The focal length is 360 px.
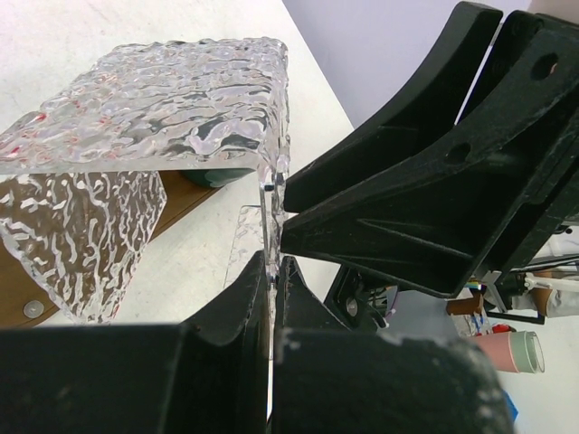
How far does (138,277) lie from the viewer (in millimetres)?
331

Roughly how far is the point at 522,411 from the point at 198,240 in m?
2.716

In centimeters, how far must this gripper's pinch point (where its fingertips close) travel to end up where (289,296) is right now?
5.4

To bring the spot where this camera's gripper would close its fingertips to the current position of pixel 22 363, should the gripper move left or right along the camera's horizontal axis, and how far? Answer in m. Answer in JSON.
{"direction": "left", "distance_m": 0.019}

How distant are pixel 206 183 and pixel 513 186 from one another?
29.4 cm

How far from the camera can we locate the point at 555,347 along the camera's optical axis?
7.391 ft

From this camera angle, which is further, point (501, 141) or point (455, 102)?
point (455, 102)

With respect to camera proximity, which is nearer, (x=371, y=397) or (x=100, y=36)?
(x=371, y=397)

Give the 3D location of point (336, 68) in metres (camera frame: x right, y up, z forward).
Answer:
(0.102, 0.315, 0.731)

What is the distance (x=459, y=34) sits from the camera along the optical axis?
0.463ft

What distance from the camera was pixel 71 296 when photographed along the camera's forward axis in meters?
0.157

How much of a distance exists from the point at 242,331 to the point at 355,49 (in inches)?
29.01

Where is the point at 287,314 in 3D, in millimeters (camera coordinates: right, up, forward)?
(0, -22, 83)

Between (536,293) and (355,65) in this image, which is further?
(536,293)

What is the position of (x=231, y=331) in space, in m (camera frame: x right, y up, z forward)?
(-0.011, -0.022, 0.070)

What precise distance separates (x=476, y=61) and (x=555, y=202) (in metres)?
0.064

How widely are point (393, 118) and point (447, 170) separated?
1.78 inches

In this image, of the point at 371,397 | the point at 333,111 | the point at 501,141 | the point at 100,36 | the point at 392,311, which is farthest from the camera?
the point at 333,111

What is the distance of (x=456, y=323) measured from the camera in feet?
2.948

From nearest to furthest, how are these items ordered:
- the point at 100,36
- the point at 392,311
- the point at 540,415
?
the point at 100,36, the point at 392,311, the point at 540,415

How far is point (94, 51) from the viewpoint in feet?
1.167

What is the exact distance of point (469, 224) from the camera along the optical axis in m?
0.141

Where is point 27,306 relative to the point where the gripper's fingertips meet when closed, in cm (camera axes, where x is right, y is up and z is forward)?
(-17.2, -4.1, 9.0)

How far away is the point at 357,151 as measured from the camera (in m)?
0.163

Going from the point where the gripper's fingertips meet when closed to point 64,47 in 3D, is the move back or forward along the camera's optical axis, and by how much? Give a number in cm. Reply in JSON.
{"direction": "forward", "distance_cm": 18.4}

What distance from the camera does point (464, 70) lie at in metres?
0.144

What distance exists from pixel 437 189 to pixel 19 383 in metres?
0.133
